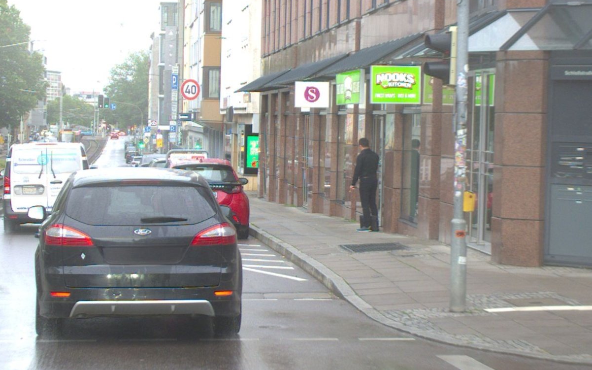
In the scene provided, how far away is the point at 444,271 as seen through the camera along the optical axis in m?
20.5

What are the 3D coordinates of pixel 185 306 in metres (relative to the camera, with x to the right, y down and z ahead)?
(-0.89, 0.97, 13.59)

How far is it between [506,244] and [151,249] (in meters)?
9.61

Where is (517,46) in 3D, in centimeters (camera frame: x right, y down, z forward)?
(267, -166, 2046)

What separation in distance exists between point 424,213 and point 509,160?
26.6 ft

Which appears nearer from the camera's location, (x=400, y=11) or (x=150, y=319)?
(x=150, y=319)

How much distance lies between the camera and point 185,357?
1340 centimetres

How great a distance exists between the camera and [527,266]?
2105 cm

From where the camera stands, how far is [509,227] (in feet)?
71.6

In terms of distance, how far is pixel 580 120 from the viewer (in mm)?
20916

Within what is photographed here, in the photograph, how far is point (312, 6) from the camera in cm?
4752

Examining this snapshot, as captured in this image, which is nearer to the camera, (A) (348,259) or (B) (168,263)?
(B) (168,263)

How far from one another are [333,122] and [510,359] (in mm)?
29403

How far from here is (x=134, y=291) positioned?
13.6 meters

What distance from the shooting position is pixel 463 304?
1725 cm

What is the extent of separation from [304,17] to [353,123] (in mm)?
11498

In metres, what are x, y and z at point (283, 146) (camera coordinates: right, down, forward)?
(-0.39, -1.24, 54.83)

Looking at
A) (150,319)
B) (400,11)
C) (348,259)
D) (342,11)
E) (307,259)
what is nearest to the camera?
(150,319)

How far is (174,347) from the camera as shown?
1369cm

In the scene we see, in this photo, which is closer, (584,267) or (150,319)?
(150,319)

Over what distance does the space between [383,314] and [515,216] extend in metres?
5.03

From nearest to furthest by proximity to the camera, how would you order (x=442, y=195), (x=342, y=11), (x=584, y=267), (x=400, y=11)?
(x=584, y=267)
(x=442, y=195)
(x=400, y=11)
(x=342, y=11)

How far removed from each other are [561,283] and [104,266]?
23.1 feet
